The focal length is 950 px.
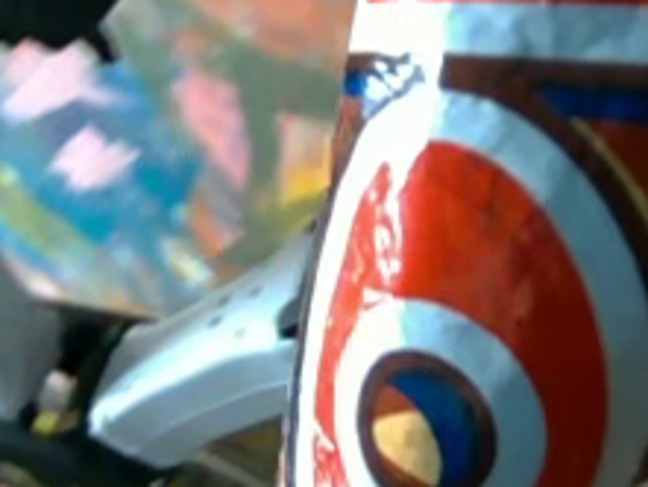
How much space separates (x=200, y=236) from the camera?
1.39 metres

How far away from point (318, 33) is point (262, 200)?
31.1cm

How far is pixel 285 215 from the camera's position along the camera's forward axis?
1.30m

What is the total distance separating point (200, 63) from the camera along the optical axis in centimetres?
112.8

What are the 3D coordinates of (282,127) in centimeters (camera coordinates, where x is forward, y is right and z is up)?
(117.3, -4.8, 13.9)

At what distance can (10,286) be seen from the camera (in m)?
0.48

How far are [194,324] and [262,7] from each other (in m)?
0.68

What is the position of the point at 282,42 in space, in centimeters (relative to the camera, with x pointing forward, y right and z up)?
(107.0, -4.4, 22.0)

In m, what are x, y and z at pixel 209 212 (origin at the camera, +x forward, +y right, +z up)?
(1.341, -0.158, 0.041)

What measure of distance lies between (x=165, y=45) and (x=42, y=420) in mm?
697

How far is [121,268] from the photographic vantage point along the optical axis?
4.933ft

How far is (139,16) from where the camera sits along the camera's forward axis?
1098 mm

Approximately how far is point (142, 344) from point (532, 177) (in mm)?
431

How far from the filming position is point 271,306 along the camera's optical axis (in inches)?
14.94

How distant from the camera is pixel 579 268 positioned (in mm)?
54

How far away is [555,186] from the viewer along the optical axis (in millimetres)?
54
